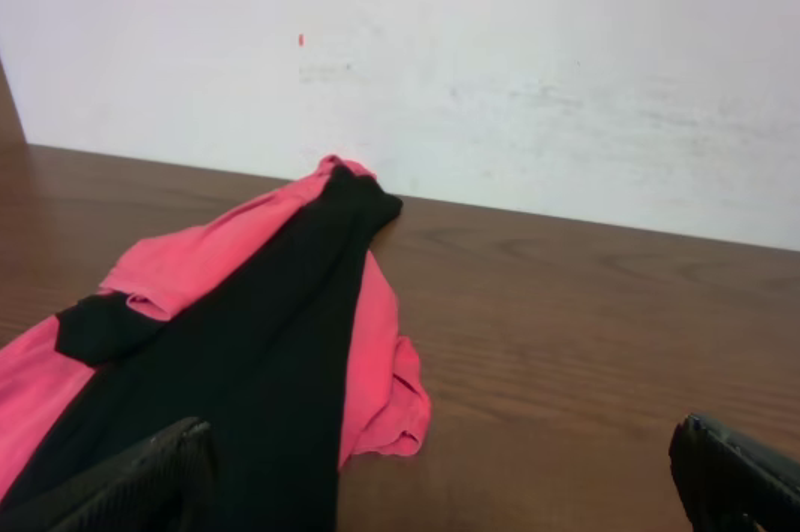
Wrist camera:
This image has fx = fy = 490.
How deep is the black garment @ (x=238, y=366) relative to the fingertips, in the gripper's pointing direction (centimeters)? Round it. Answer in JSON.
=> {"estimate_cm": 17}
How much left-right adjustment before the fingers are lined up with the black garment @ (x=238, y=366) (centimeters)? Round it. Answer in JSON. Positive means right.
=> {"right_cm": -13}
